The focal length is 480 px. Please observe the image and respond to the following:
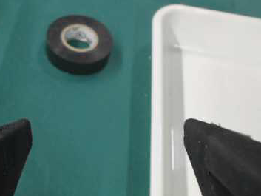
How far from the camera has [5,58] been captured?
1.490 feet

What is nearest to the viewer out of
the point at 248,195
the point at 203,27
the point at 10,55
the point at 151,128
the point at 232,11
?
the point at 248,195

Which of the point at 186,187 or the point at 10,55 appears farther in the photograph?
the point at 10,55

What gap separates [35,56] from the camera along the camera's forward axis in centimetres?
46.4

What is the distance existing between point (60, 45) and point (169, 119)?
125mm

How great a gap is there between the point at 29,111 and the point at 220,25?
21.6cm

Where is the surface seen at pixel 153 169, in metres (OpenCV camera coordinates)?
(0.018, 0.055, 0.366)

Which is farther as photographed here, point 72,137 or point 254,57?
point 254,57

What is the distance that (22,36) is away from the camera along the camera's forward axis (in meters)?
0.477

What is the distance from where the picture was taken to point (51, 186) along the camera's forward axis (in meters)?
0.382

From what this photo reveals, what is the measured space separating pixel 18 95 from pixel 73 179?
0.318 ft

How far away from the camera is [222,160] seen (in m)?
0.119

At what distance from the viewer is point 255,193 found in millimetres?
98

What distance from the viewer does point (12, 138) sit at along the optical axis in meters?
0.134

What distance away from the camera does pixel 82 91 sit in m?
0.449

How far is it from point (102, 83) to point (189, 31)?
0.112 metres

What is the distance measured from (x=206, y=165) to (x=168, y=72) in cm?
35.2

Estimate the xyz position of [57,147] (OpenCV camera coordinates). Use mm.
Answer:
(-62, 42, 406)

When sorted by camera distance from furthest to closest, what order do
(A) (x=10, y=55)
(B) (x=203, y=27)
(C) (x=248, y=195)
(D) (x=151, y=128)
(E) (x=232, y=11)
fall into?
(E) (x=232, y=11)
(B) (x=203, y=27)
(A) (x=10, y=55)
(D) (x=151, y=128)
(C) (x=248, y=195)

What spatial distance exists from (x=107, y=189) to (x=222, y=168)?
28.0cm

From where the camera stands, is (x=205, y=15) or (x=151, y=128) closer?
(x=151, y=128)

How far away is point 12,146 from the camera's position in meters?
0.135

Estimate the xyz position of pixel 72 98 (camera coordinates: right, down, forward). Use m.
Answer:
(-0.053, 0.001, 0.441)
